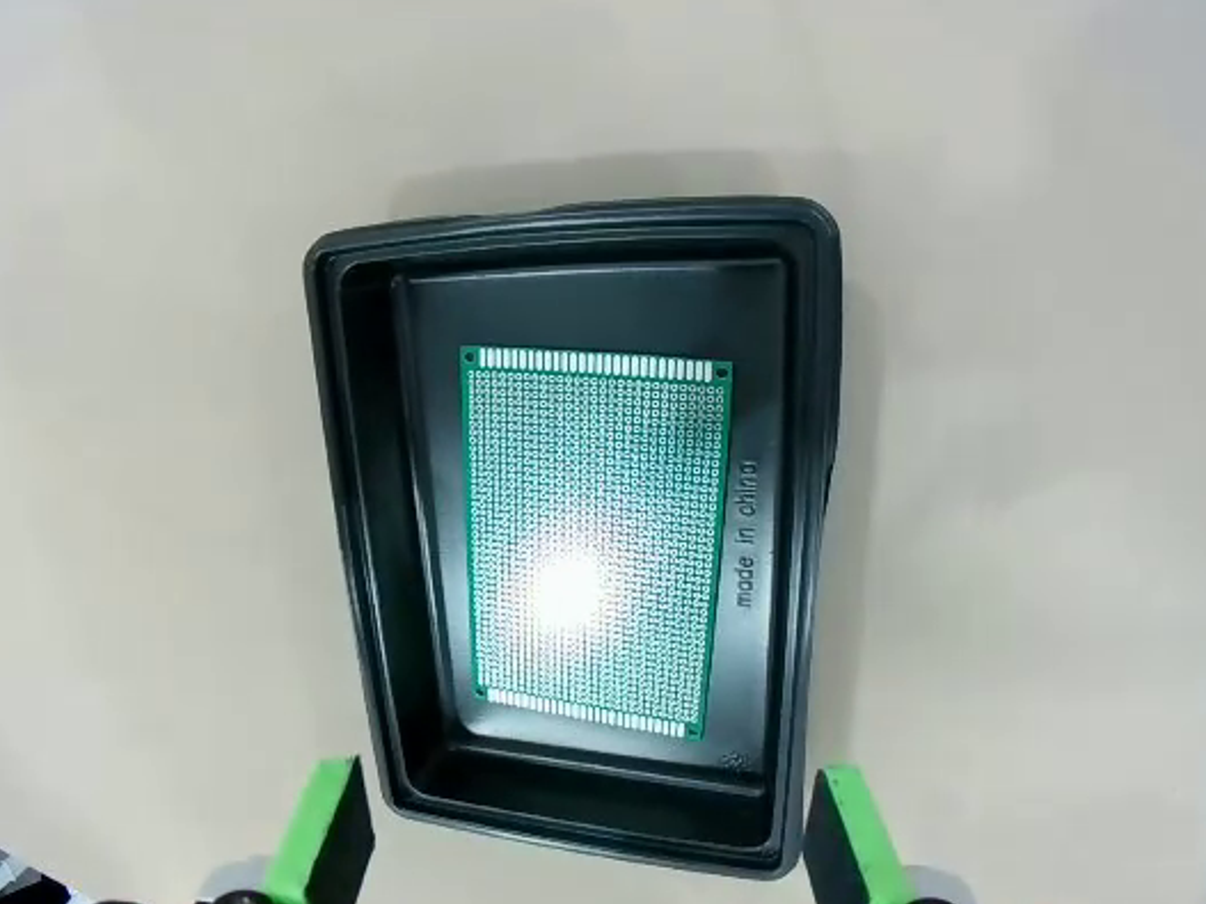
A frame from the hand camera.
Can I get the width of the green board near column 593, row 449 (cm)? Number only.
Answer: 8.0
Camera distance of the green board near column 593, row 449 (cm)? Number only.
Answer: 23.6
